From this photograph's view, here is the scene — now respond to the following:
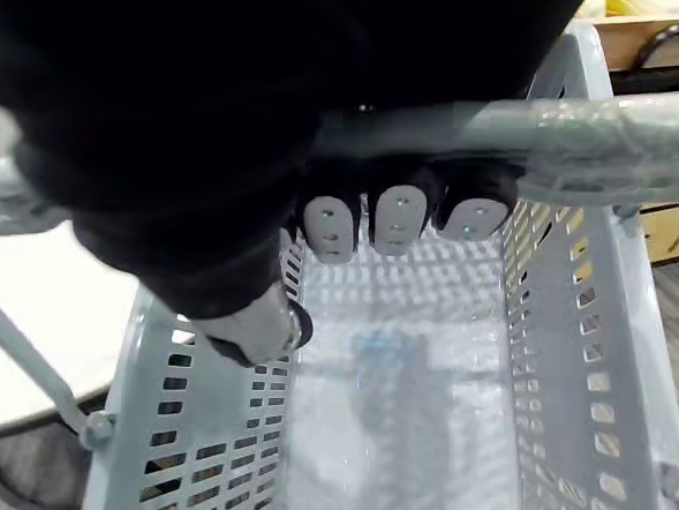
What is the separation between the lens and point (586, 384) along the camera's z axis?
143 mm

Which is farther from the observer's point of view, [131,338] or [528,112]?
[131,338]

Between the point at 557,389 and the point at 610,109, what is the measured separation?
0.502ft

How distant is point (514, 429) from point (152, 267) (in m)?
0.297

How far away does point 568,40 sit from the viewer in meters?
0.175

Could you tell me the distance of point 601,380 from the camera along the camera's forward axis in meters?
0.132

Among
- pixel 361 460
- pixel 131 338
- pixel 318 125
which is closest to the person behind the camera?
pixel 318 125

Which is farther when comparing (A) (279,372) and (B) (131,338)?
(A) (279,372)

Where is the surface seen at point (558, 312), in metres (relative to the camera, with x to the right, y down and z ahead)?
(0.111, 0.029, 0.178)

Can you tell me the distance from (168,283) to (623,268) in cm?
14.6

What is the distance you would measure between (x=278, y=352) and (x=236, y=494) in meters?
0.186

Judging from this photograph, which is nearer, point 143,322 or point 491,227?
point 491,227

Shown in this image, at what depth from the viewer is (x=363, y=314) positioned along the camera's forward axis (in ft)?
1.064

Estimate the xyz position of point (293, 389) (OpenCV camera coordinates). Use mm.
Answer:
(-41, 119, 303)

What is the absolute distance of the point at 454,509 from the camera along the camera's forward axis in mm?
258

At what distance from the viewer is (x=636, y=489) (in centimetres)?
10.6

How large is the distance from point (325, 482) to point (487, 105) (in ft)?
0.980

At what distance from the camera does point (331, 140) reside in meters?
0.076

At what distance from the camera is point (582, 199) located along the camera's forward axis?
84mm

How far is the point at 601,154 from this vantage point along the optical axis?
72mm

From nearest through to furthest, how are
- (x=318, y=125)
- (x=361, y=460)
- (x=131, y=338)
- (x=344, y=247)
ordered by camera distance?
1. (x=318, y=125)
2. (x=344, y=247)
3. (x=131, y=338)
4. (x=361, y=460)

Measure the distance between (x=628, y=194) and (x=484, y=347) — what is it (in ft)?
0.796

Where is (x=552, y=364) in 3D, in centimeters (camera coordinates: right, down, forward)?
(11.2, 5.7, 18.3)
